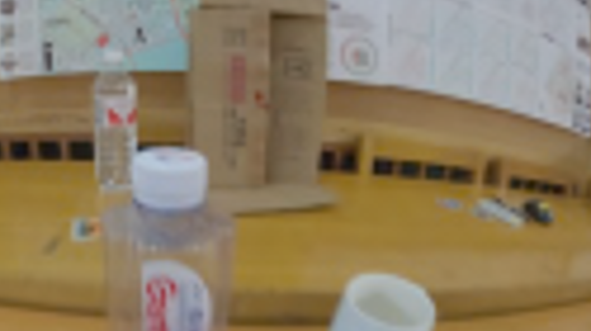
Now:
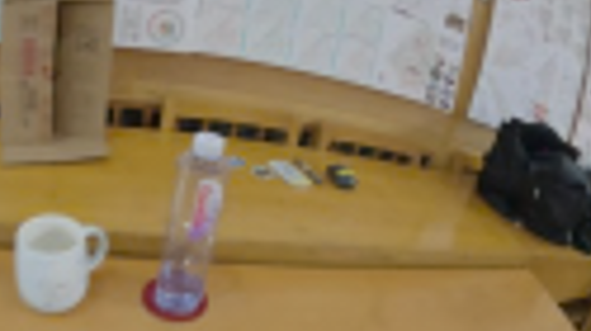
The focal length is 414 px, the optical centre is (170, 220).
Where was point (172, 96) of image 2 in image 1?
[370, 135]
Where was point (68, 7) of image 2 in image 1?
[277, 21]
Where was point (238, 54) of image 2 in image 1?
[428, 86]
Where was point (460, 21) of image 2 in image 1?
[586, 43]
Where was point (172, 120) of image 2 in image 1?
[371, 162]
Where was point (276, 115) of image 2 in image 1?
[464, 153]
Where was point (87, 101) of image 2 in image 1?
[298, 138]
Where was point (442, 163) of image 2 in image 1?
[584, 190]
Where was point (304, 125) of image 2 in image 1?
[488, 161]
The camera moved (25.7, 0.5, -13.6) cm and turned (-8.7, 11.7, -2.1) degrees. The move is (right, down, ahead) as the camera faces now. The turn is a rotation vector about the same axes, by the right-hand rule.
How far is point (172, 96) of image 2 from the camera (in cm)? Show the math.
Same point in image 1: (370, 135)
Lens distortion: too large to triangulate
Estimated depth ≈ 97.2 cm
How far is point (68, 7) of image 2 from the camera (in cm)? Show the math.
Same point in image 1: (277, 21)
Lens distortion: too large to triangulate
Estimated depth ≈ 70.7 cm
